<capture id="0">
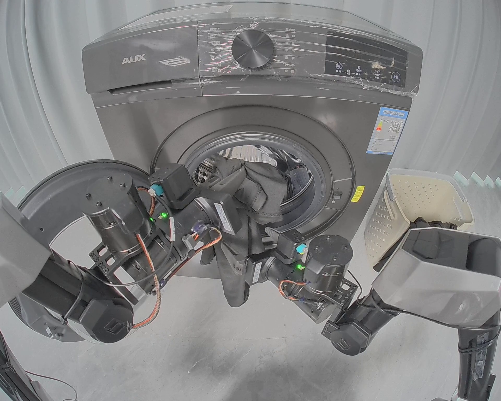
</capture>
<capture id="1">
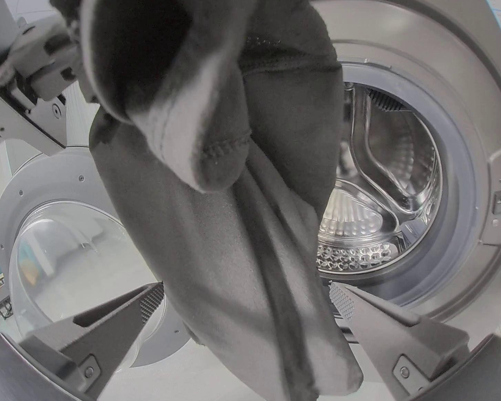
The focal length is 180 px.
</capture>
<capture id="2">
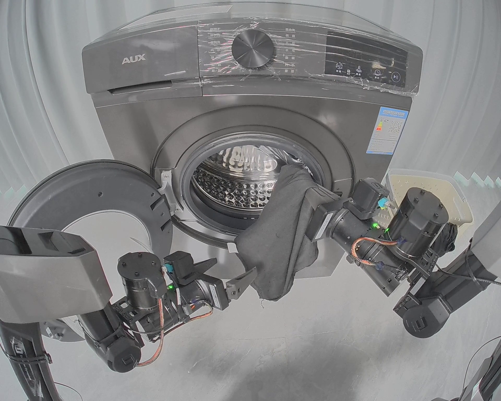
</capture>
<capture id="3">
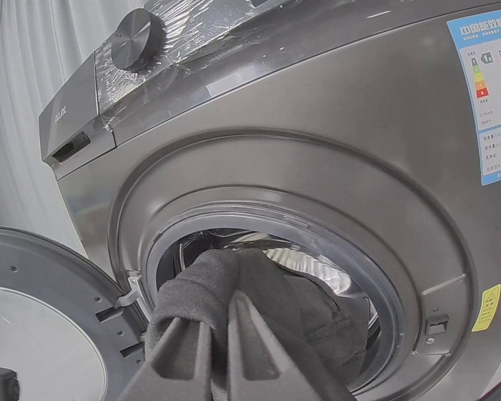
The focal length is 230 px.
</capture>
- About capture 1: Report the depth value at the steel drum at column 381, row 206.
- 40.5 centimetres
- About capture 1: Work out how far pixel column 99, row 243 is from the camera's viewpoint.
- 21.6 centimetres
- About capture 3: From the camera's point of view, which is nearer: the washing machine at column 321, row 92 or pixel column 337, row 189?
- the washing machine at column 321, row 92
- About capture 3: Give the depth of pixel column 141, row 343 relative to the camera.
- 32.6 centimetres
